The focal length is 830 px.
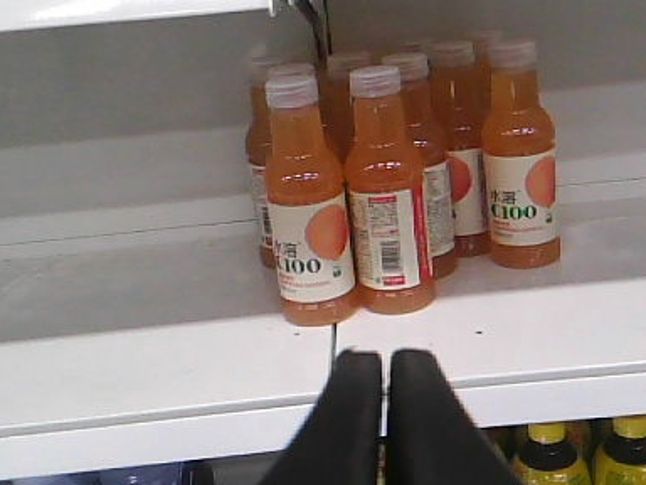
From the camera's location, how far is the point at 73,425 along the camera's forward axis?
59.1 centimetres

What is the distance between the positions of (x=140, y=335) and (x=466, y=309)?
0.878 ft

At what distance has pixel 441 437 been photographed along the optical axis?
91 mm

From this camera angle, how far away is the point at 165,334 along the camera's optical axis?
2.299 ft

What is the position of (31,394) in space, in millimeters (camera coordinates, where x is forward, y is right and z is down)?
(636, -212, 111)

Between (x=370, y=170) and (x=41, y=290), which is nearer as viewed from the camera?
(x=370, y=170)

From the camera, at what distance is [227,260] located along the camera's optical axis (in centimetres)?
83.6

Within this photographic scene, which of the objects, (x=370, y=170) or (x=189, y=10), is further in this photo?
(x=370, y=170)

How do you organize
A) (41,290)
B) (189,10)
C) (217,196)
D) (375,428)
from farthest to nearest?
(217,196) → (41,290) → (189,10) → (375,428)

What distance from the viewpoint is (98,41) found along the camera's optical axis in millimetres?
835

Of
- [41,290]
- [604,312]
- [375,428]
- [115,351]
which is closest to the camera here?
[375,428]

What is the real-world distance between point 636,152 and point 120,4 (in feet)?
1.887

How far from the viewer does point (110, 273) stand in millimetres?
840

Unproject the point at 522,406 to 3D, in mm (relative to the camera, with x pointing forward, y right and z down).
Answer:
(566, 135, 112)

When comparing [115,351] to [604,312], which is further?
[115,351]

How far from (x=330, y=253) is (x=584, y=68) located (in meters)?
0.358

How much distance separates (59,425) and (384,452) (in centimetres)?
53.3

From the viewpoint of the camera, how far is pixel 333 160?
25.63 inches

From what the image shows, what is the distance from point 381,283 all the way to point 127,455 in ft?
0.739

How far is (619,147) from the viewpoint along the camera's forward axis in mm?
846

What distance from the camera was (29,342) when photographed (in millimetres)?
718

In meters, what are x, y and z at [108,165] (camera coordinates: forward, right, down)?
(0.880, -0.221, -0.080)

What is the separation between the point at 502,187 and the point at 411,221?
10.7 centimetres
